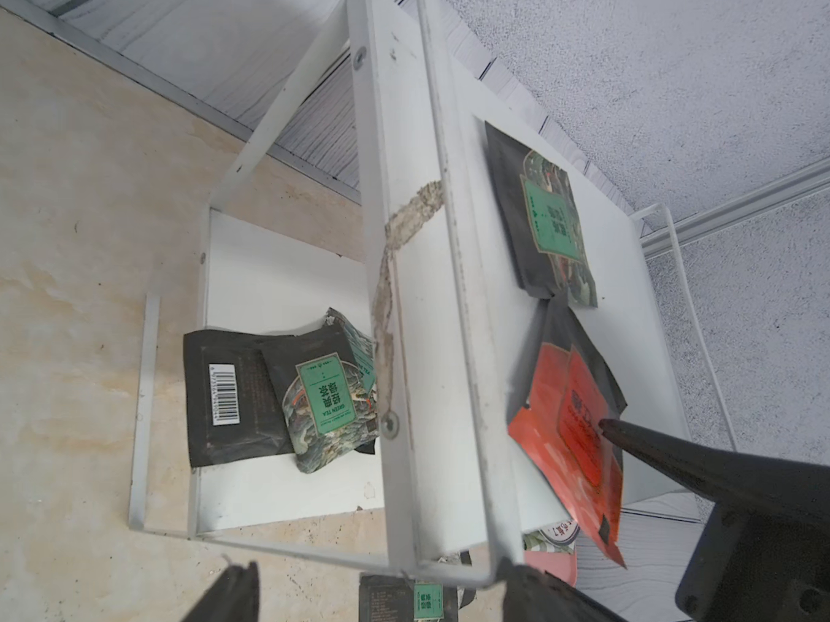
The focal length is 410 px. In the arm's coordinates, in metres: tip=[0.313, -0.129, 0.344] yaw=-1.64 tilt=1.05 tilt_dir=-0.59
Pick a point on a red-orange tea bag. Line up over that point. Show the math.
Red-orange tea bag: at (553, 412)
Spot straight below the gripper: (96, 540)
Error right in the image ≈ 0.083 m
Error up in the image ≈ 0.047 m
Image right, in the arm's axes = (cos(yaw), sin(yaw)) = (cos(-1.64), sin(-1.64)) = (-0.069, -0.998)
Image up, in the arm's axes = (-sin(yaw), cos(yaw)) = (0.998, -0.069)
Move = error right · image right + error up · image up = 0.083 · (-0.069, -0.998) + 0.047 · (0.998, -0.069) = (0.041, -0.086) m
Target = tip + move = (0.313, -0.129) + (0.041, -0.086) = (0.354, -0.215) m
Distance to move = √(0.041² + (-0.086)²) = 0.095 m
Lined up to begin with (within 0.02 m)? 0.095 ≥ 0.02, so no
